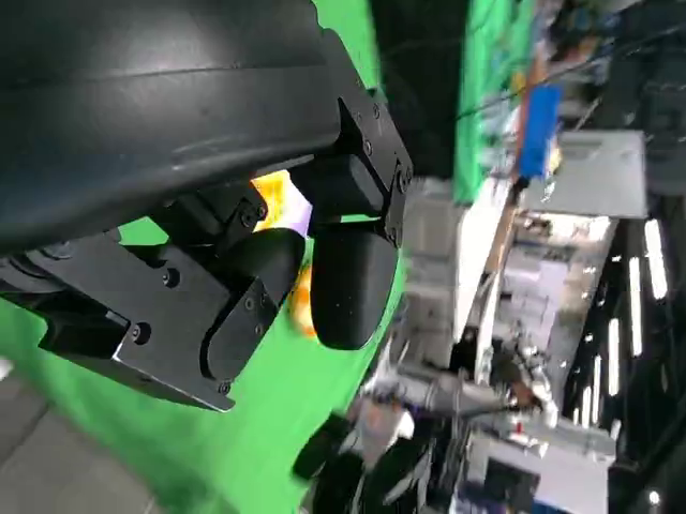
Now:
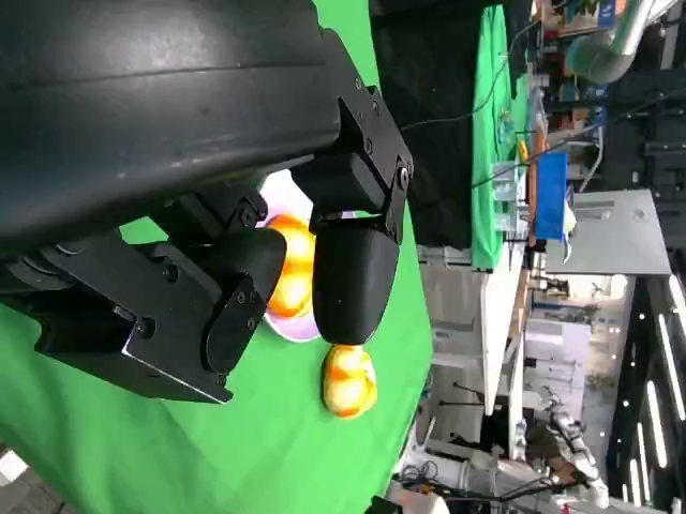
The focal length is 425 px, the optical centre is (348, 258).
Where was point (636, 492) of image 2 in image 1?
[585, 414]
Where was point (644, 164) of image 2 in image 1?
[641, 104]
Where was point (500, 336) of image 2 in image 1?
[474, 270]
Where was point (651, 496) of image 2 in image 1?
[598, 418]
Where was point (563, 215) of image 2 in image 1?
[547, 153]
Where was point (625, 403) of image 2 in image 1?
[588, 338]
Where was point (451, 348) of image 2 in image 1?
[428, 280]
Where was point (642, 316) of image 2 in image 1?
[616, 258]
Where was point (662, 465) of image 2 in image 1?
[613, 393]
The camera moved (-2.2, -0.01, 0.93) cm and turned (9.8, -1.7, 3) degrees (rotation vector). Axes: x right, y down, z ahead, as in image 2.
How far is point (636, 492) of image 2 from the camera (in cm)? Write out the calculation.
Match in image 1: (585, 414)
Lens distortion: small
Without the rotation = (585, 414) rotated by (-9.8, 1.7, -3) degrees = (633, 492)
Disparity in x = 633 - 636 = -3 px, too small to triangulate
Depth by eye ≈ 396.5 cm
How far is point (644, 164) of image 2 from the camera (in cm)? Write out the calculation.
Match in image 1: (641, 104)
Lens distortion: small
Without the rotation = (641, 104) rotated by (-9.8, 1.7, -3) degrees = (639, 165)
Disparity in x = 639 - 644 = -5 px, too small to triangulate
Depth by eye ≈ 204.6 cm
